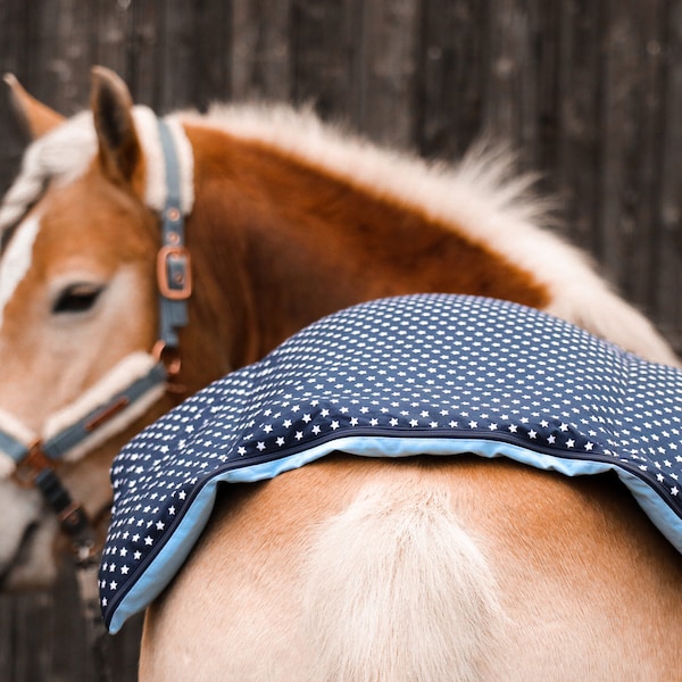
Input: Work out how far the point at <14, 266> is from the camera's viewpoint.
Output: Roughly 1.40 m.
Input: Let me know the depth of the copper halter buckle at <174, 273>.
Output: Roughly 1.42 m.
Input: Looking at this photo, what's the depth of the point at <172, 534>?
Output: Roughly 0.95 m.
Input: Is it the point at <76, 256> or the point at <663, 583> that's closer to the camera?
Output: The point at <663, 583>.
